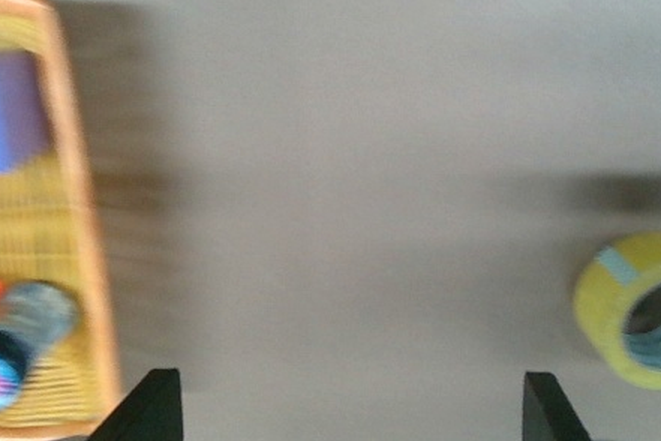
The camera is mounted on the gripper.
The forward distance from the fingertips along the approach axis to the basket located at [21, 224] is 22.6 centimeters.
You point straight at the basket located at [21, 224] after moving 23.8 centimeters left and 1.7 centimeters up.
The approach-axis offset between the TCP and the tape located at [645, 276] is 23.5 centimeters.
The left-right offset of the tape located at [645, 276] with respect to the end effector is 18.7 centimeters right.
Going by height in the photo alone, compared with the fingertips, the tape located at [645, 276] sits higher.
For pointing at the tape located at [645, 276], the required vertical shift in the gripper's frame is down.
